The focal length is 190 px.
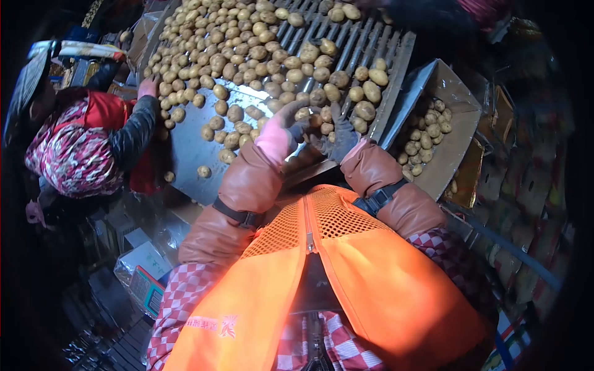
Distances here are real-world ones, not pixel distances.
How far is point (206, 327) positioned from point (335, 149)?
387mm

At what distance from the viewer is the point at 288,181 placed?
0.521 metres

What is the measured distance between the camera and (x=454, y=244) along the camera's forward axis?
0.600ft

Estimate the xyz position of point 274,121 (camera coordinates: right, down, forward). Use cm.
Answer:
(-3.1, -10.7, 34.1)

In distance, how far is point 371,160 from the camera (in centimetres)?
34.3

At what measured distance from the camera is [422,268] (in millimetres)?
148

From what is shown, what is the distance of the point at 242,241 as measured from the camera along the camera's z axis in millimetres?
315

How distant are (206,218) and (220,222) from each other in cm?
2.9

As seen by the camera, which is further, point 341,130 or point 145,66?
point 145,66

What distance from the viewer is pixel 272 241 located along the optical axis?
260 millimetres

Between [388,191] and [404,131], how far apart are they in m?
0.395

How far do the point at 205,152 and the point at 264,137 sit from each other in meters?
0.349

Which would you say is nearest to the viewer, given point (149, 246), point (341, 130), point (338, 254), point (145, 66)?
point (338, 254)

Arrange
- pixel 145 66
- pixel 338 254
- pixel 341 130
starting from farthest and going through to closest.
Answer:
pixel 145 66
pixel 341 130
pixel 338 254

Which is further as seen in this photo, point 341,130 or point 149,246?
point 149,246

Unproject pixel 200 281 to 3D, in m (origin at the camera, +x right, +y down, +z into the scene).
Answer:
(-0.130, 0.147, 0.223)

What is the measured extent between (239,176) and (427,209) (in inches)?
12.94

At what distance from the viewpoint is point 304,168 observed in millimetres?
506

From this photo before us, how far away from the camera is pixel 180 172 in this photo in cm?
62.5

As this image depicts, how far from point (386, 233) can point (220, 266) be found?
0.836 feet

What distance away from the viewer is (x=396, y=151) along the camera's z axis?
2.005ft

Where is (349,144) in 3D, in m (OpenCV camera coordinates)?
(0.122, -0.073, 0.378)
